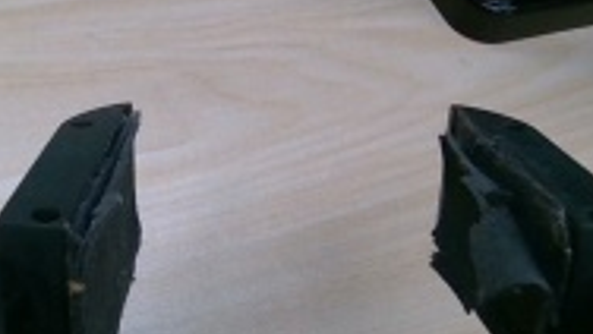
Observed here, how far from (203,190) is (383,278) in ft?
0.160

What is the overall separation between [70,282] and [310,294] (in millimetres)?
96

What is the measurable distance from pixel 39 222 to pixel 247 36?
14.2 centimetres

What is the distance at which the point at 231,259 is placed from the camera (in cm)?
16.3

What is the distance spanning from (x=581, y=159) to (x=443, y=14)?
0.203ft

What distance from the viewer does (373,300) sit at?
0.538 ft

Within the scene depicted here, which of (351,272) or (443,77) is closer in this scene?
(351,272)

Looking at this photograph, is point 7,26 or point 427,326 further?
point 7,26

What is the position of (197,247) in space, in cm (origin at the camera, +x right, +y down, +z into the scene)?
(-2.4, 1.9, 16.4)

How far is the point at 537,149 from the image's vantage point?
0.308 ft

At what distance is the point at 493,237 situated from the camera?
0.285ft

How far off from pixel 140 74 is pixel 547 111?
119 millimetres

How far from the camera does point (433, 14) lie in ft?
0.737

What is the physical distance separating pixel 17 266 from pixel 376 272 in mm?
110

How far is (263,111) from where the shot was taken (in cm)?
19.1

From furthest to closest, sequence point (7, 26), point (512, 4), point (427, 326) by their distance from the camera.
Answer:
1. point (512, 4)
2. point (7, 26)
3. point (427, 326)

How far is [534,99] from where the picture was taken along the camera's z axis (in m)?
0.210

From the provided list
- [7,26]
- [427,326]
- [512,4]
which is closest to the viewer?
[427,326]

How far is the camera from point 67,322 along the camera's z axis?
7.2cm

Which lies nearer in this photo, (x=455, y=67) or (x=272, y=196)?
(x=272, y=196)

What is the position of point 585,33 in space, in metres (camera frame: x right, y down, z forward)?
(0.094, -0.044, 0.231)

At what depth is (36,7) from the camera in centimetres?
19.9

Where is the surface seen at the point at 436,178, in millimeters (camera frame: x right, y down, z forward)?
(37, 3, 186)
